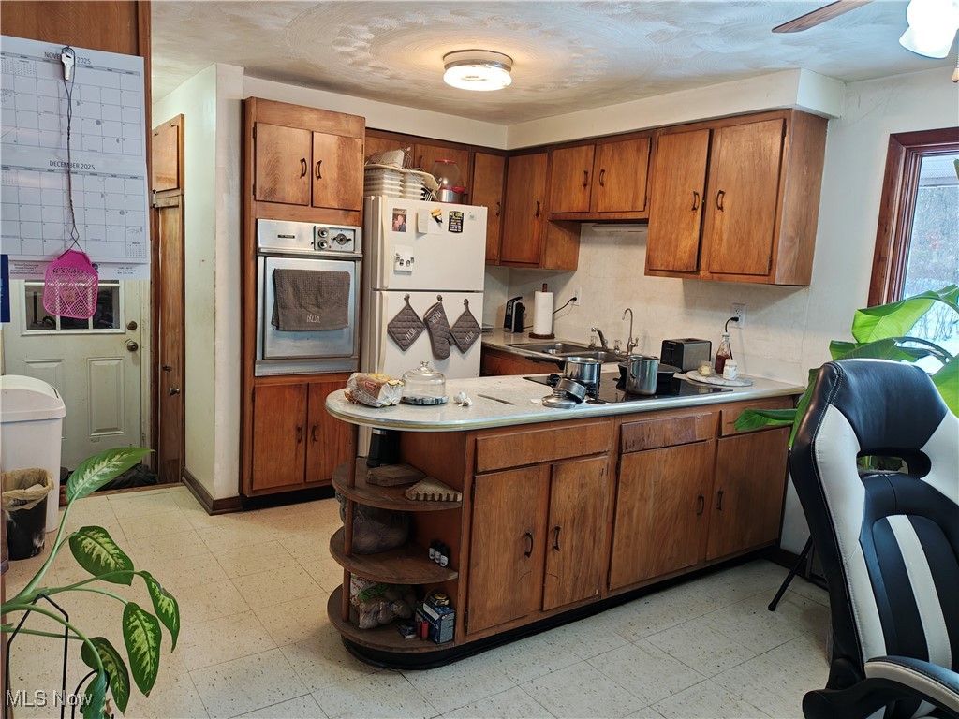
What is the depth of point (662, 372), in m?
3.188
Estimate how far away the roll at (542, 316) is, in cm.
473.9
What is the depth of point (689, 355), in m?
3.619
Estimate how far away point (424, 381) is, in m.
2.447
